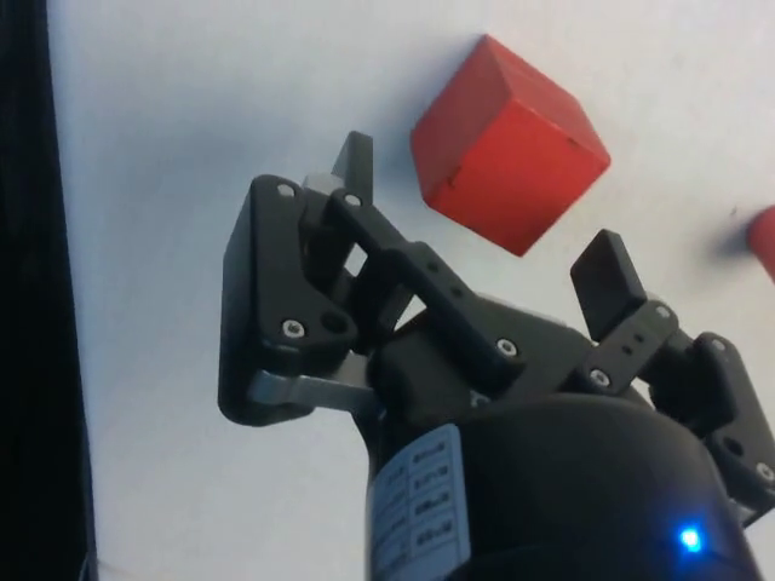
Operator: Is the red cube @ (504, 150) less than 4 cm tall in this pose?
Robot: no
